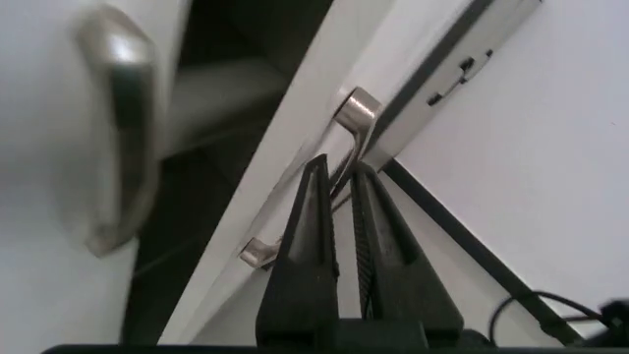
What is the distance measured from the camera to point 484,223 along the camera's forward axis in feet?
2.82
